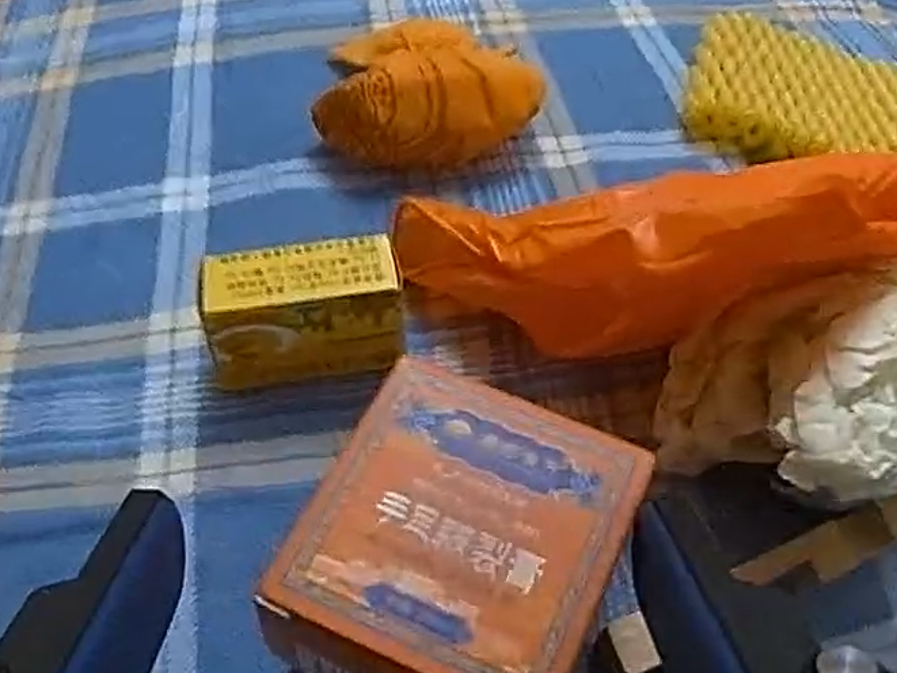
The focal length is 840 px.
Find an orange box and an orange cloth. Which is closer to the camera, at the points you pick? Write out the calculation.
Orange box: at (463, 567), depth ≈ 11.0 cm
Orange cloth: at (429, 99), depth ≈ 21.1 cm
Compare the depths: 11.0 < 21.1
Answer: orange box
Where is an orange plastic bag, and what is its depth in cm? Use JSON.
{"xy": [687, 242], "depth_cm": 13.8}
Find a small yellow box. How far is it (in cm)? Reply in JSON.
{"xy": [300, 310], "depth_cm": 16.4}
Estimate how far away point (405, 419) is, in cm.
12.5
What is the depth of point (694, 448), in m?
0.158
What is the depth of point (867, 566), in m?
0.150
